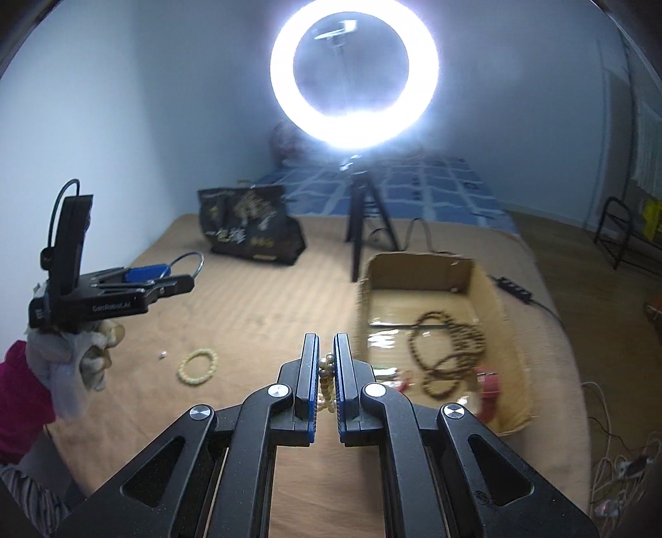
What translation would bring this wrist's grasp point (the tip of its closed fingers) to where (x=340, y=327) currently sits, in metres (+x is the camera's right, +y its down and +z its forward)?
(0.019, 0.034, 0.213)

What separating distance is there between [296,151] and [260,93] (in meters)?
0.355

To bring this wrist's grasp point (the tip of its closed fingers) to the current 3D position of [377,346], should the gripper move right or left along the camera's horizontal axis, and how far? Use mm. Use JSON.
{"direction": "right", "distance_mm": 64}

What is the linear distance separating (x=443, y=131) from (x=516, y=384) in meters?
1.533

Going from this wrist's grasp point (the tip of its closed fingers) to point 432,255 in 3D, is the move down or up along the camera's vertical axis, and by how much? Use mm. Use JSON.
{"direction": "up", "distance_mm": 65}

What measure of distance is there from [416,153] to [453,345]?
971 millimetres

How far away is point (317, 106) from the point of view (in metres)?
0.333

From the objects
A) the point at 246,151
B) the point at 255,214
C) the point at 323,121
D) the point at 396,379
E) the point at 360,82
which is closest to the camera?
the point at 396,379

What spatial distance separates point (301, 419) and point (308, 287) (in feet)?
1.148

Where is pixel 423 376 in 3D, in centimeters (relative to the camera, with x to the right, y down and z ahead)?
(11.1, 11.5, 25.8)

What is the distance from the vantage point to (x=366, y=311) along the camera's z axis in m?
0.324

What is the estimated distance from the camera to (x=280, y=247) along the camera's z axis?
0.456 m

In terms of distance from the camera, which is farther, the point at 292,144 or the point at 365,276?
the point at 292,144

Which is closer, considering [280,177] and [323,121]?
[323,121]

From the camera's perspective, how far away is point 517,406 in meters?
0.171

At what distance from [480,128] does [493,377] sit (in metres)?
1.587

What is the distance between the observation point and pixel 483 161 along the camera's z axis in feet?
4.144

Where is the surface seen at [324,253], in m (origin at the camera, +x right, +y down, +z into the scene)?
(-0.002, -0.042, 0.497)

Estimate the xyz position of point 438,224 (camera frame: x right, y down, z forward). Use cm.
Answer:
(26.8, -12.0, 55.3)

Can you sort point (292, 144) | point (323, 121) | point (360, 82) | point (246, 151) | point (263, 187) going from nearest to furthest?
point (360, 82), point (323, 121), point (263, 187), point (246, 151), point (292, 144)

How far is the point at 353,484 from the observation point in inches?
6.96

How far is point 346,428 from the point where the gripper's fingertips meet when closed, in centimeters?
6.5

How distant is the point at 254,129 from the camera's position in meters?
0.996

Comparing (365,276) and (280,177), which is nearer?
(365,276)

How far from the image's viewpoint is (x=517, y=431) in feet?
0.453

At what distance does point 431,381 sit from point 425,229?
383 mm

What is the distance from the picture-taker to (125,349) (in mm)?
323
